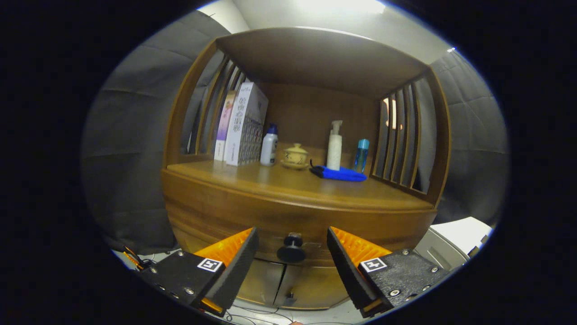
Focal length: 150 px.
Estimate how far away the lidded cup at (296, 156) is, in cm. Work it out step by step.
Real size: about 7.2 cm
Opposite edges: (282, 156), (307, 156)
Apparent size = 307 - 282 = 25 px
Depth = focal length * real size / apparent size = 150 * 7.2 / 25 = 43.2 cm
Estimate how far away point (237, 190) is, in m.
0.198
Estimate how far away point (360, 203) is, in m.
0.195
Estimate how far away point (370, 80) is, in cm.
33.4
